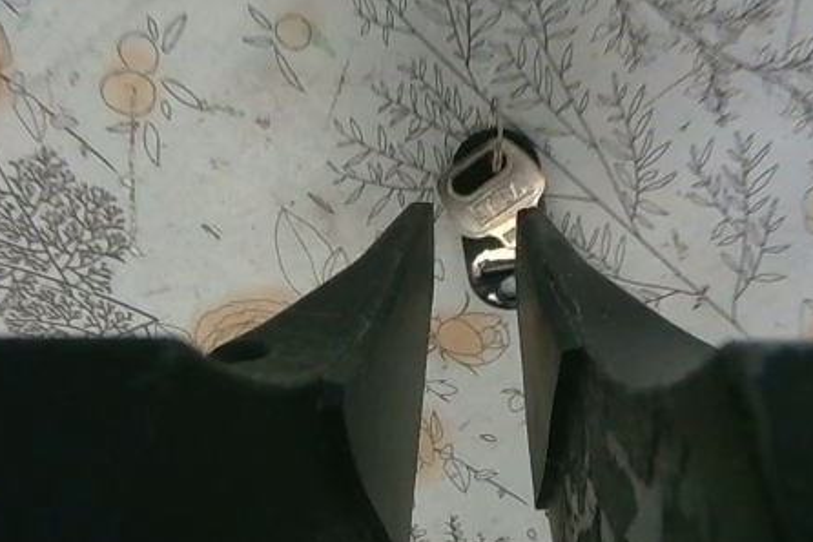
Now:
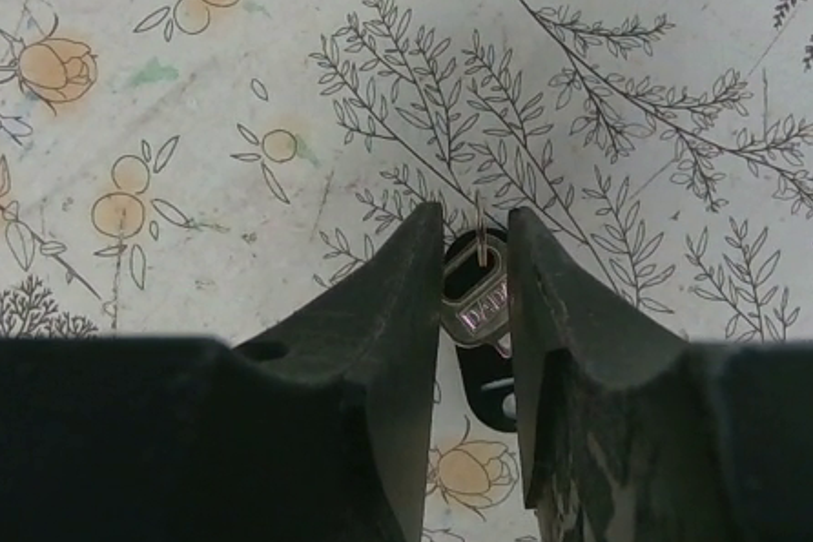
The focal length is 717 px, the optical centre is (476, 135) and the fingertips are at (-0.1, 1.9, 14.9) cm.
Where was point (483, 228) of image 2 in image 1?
[498, 131]
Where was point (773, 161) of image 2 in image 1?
[788, 81]
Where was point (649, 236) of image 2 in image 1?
[656, 144]
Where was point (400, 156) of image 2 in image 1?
[417, 50]
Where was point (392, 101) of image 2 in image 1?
out of view
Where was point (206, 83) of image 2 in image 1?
out of view
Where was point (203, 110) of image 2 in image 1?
out of view
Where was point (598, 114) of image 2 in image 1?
[623, 21]
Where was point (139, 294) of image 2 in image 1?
[155, 170]
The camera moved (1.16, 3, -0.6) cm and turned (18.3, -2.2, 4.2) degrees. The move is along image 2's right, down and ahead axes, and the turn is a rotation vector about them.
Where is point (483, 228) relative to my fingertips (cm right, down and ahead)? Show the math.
Match in image 1: (498, 131)
Lens distortion: small
With the camera's turn undone = (498, 131) rotated by (-18.3, 2.2, -4.2) degrees = (536, 365)
Disparity in y = 365 - 228 = 137 px
Pixels from centre = 365 - 135 = 230 px
Depth = (focal length * move down - pixels from centre * move ahead) / disparity = (717 * 3 - 230 * (-0.6)) / 137 = (2151 - (-138)) / 137 = 2289 / 137 = 16.7 cm
Right of the camera = (x - centre x) * depth / focal length = (483 - 476) * 16.7 / 717 = 0.2 cm
Down from the camera = (y - centre y) * depth / focal length = (228 - 135) * 16.7 / 717 = 2.2 cm
From the fingertips = (right, down, depth) - fingertips = (0.2, 2.2, 16.7) - (-0.1, 1.9, 14.9) = (0.3, 0.3, 1.8) cm
Would the fingertips close on that exact spot? maybe
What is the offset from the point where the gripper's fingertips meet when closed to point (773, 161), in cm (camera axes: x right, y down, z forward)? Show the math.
Match in image 1: (788, 81)
Lens distortion: small
With the camera's turn undone = (788, 81) rotated by (-18.3, 2.2, -4.2) degrees = (833, 289)
Disparity in y = 289 - 161 = 128 px
Pixels from centre = 289 - 135 = 154 px
Depth = (focal length * move down - pixels from centre * move ahead) / disparity = (717 * 3 - 154 * (-0.6)) / 128 = (2151 - (-92.4)) / 128 = 2243.4 / 128 = 17.5 cm
Right of the camera = (x - centre x) * depth / focal length = (773 - 476) * 17.5 / 717 = 7.2 cm
Down from the camera = (y - centre y) * depth / focal length = (161 - 135) * 17.5 / 717 = 0.6 cm
From the fingertips = (right, down, depth) - fingertips = (7.2, 0.6, 17.5) - (-0.1, 1.9, 14.9) = (7.3, -1.3, 2.6) cm
Would the fingertips close on that exact spot? no
